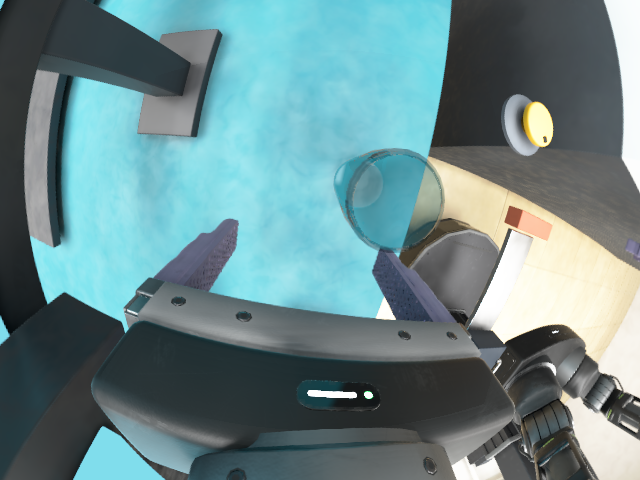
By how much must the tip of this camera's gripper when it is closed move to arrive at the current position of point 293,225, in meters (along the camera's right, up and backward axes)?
(-0.027, 0.026, -0.145)

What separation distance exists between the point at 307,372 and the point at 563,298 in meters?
2.696

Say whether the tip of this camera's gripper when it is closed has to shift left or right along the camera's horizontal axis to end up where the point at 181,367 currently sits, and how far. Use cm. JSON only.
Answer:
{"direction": "left", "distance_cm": 2.1}

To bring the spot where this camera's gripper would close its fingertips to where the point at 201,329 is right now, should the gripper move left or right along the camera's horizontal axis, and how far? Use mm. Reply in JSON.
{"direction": "left", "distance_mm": 22}

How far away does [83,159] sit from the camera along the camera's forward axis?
278mm

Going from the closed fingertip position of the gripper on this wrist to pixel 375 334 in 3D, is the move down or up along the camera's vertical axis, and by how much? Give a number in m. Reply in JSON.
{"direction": "down", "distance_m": 0.023}

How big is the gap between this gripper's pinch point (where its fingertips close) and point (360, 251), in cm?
17.3

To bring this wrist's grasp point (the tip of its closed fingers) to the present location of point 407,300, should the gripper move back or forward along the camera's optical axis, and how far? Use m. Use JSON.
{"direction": "back", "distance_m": 0.057}

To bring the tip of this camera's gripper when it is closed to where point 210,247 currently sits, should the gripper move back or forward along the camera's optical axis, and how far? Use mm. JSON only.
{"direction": "back", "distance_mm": 63}

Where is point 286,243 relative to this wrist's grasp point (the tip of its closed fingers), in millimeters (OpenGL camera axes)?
(-38, 1, -154)

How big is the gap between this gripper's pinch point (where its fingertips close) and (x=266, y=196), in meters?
0.159

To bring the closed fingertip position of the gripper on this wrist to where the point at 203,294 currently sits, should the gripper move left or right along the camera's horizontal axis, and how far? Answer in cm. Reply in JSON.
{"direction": "left", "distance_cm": 2.7}

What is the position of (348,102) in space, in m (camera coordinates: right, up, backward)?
(0.037, 0.178, -0.278)

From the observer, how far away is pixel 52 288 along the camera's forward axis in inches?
14.58

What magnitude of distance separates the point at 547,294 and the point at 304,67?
2319 mm

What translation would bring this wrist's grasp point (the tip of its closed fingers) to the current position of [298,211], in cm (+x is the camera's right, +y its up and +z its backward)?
(-2.0, 4.4, -13.9)

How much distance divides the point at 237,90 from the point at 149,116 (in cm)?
13.4

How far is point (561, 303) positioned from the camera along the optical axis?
1.414 meters

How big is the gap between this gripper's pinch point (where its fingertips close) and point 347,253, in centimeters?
16.8

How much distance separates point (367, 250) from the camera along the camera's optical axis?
345mm
